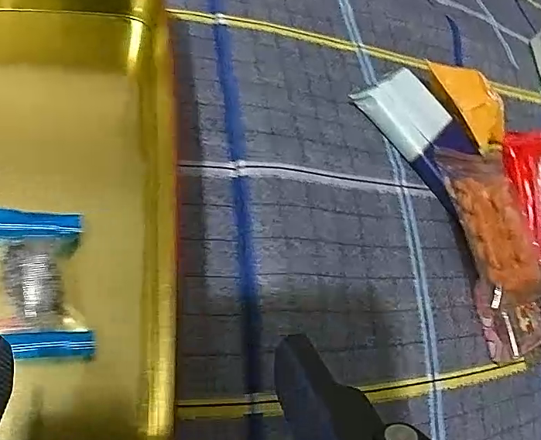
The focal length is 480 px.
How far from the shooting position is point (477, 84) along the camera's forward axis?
0.976 feet

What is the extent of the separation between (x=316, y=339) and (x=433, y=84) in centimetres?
19.5

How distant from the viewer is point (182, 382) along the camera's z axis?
18.0cm

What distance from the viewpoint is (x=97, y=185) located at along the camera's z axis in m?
0.202

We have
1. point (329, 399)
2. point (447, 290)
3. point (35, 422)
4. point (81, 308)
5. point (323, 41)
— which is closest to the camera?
point (329, 399)

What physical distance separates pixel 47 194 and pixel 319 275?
0.425ft

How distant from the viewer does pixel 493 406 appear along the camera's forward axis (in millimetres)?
236

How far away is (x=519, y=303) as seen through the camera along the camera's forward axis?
241 millimetres

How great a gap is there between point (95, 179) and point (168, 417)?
117mm

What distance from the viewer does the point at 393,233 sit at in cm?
25.4

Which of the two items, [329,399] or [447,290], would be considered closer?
[329,399]

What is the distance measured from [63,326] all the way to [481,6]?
1.634ft

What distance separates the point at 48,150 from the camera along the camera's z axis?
0.200 metres

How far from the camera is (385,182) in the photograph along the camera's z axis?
10.54 inches

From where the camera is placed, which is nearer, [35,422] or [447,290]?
[35,422]

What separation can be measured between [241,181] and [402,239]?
0.095 metres

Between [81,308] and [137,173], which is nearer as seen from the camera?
[81,308]

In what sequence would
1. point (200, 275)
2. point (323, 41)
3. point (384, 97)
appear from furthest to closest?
point (323, 41) > point (384, 97) > point (200, 275)

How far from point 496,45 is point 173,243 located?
40.9 cm

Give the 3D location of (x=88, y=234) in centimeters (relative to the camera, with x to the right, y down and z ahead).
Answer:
(-7.6, 0.6, 19.1)

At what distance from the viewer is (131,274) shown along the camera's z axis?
0.190m

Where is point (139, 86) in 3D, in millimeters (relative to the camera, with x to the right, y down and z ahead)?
(-65, -69, 232)

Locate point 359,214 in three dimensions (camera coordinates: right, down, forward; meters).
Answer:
(0.048, -0.003, 0.250)
